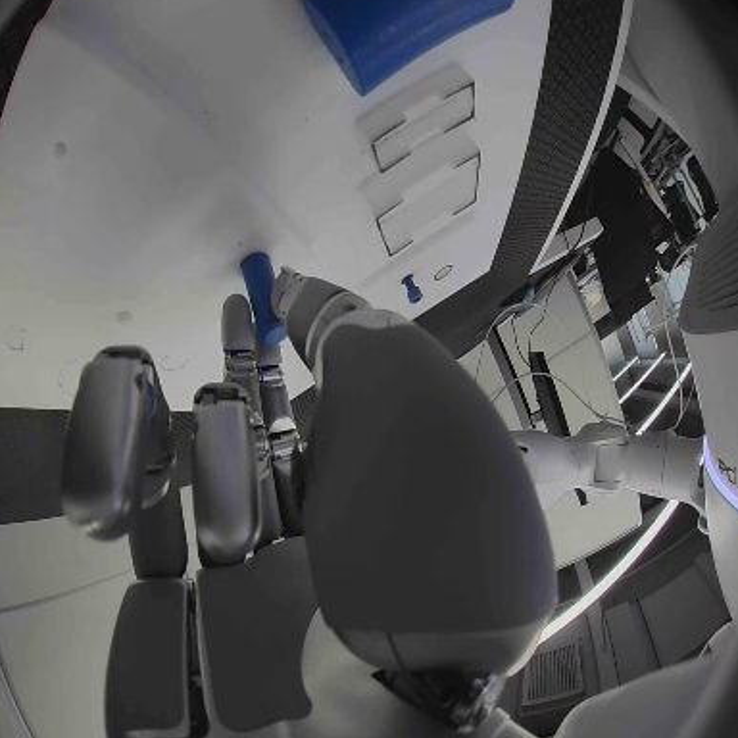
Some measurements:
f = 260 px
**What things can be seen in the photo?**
A grey robotic hand, blue objects on a white surface, some cables, and light strips in the background.

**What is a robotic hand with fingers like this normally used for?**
Gripping and handling objects

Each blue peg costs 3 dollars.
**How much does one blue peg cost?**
3 dollars

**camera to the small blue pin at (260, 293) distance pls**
Estimated at 5.0 inches.

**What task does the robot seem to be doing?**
Picking up or placing a blue cylinder

